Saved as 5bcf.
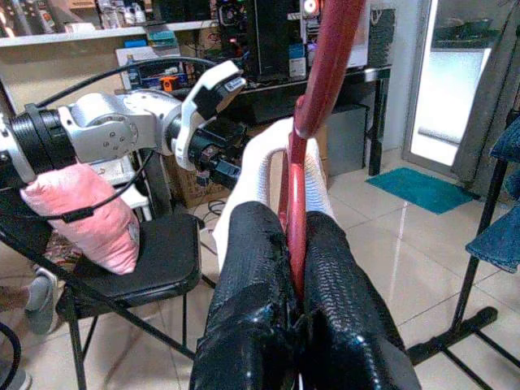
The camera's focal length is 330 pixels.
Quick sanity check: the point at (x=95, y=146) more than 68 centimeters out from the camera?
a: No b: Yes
a: No
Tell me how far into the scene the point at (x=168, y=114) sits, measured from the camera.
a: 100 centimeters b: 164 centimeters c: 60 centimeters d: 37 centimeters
d: 37 centimeters
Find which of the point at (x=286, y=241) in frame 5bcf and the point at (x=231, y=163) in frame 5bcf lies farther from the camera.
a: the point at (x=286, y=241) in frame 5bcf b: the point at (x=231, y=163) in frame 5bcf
b: the point at (x=231, y=163) in frame 5bcf
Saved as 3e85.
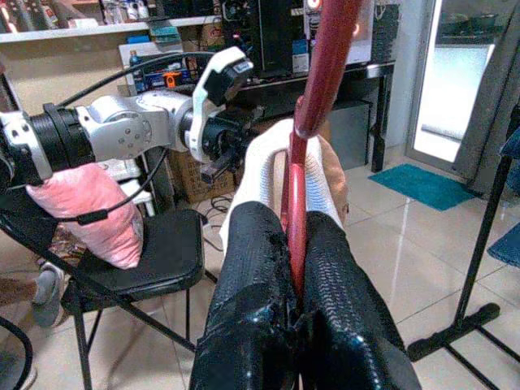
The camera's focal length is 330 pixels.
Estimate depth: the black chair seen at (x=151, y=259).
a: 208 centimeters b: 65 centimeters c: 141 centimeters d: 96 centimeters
d: 96 centimeters
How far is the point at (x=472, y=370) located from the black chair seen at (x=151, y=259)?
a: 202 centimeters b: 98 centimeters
b: 98 centimeters
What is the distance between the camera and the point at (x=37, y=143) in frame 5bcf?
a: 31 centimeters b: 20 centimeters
a: 31 centimeters
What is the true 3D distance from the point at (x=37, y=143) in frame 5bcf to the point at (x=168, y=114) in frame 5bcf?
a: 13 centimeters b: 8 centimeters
a: 13 centimeters
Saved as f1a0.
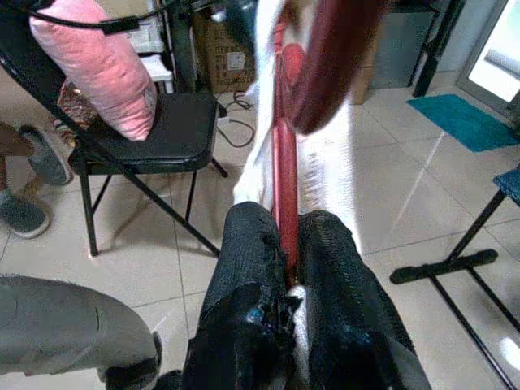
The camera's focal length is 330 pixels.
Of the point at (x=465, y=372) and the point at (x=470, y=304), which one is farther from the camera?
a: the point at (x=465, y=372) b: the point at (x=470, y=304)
b: the point at (x=470, y=304)
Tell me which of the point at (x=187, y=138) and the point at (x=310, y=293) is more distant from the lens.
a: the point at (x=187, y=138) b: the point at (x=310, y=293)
a: the point at (x=187, y=138)
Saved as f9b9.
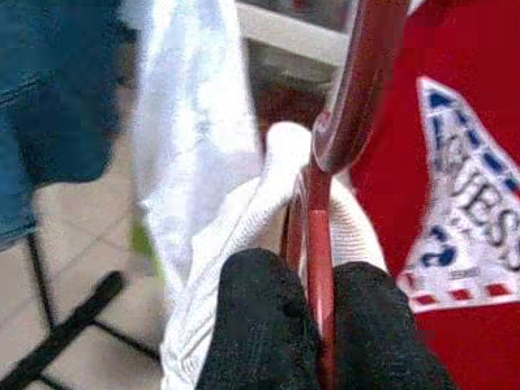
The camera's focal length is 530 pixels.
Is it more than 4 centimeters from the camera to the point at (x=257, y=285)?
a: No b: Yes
b: Yes
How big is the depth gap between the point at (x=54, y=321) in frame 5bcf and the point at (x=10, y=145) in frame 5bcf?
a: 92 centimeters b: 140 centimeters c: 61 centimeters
a: 92 centimeters
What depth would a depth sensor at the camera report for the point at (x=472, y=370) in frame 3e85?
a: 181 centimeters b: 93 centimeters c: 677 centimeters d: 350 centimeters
b: 93 centimeters
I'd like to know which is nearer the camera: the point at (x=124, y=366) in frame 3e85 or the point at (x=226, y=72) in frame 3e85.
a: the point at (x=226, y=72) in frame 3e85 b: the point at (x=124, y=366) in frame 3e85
a: the point at (x=226, y=72) in frame 3e85
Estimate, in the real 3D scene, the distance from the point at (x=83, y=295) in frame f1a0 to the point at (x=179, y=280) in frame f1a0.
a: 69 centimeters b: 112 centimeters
a: 69 centimeters
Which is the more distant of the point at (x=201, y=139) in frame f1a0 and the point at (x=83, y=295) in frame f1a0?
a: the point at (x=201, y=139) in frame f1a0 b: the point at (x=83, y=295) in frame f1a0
a: the point at (x=201, y=139) in frame f1a0
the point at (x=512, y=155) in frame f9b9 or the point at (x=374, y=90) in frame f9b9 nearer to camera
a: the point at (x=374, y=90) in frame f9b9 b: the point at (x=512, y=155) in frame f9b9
a: the point at (x=374, y=90) in frame f9b9
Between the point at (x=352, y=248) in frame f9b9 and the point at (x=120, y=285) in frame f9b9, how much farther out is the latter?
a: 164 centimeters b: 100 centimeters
b: 100 centimeters
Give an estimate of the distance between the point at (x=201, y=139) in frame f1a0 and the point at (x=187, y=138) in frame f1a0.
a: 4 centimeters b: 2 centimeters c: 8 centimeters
a: 4 centimeters
